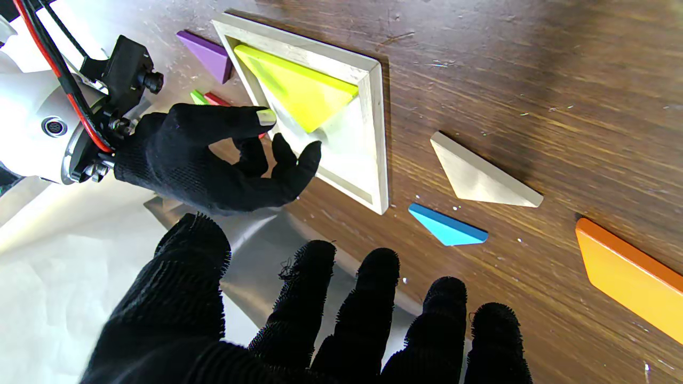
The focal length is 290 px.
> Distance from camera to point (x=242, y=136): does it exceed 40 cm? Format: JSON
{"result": false}
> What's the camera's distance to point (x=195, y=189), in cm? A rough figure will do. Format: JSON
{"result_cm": 21}
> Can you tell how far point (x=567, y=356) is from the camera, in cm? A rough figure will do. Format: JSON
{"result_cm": 28}
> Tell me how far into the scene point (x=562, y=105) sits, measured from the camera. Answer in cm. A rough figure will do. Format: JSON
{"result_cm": 12}
